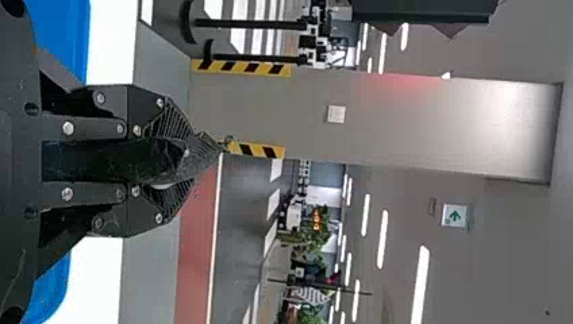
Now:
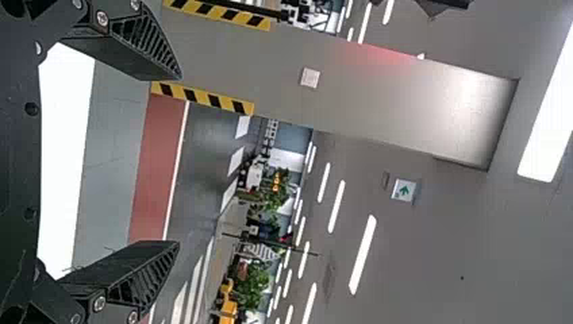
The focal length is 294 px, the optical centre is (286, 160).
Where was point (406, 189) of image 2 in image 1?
[456, 214]
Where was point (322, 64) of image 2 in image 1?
[345, 99]
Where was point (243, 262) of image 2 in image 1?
[293, 308]
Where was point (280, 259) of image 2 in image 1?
[330, 302]
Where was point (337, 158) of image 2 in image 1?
[375, 189]
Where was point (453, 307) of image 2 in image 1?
out of view
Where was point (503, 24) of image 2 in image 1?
[531, 30]
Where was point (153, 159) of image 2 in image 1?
[193, 213]
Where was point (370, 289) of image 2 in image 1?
out of view
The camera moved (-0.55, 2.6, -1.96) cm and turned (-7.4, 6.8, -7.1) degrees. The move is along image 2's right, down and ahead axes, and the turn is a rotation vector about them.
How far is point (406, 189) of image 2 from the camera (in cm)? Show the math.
Match in image 1: (456, 214)
Lens distortion: small
Without the rotation = (456, 214) rotated by (7.4, -6.8, 7.1) degrees = (405, 190)
Disparity in x = 405 - 406 = -1 px, too small to triangulate
Estimated depth ~ 326.2 cm
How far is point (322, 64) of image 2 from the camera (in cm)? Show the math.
Match in image 1: (345, 99)
Lens distortion: small
Without the rotation = (345, 99) rotated by (7.4, -6.8, 7.1) degrees = (320, 66)
Disparity in x = 320 - 322 = -2 px, too small to triangulate
Estimated depth ~ 216.8 cm
